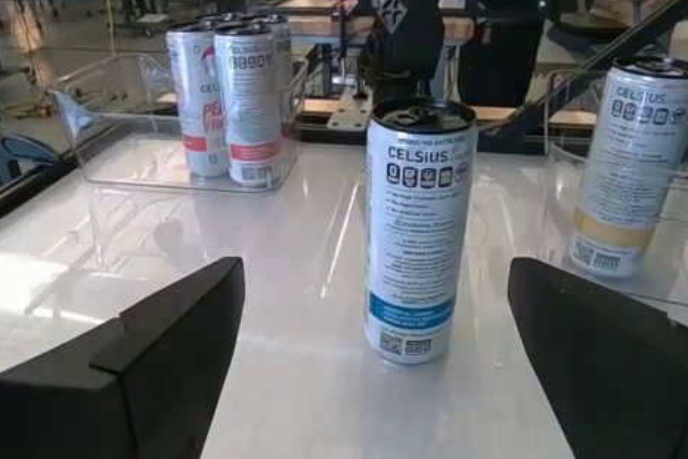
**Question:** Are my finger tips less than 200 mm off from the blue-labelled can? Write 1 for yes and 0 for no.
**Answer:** 1

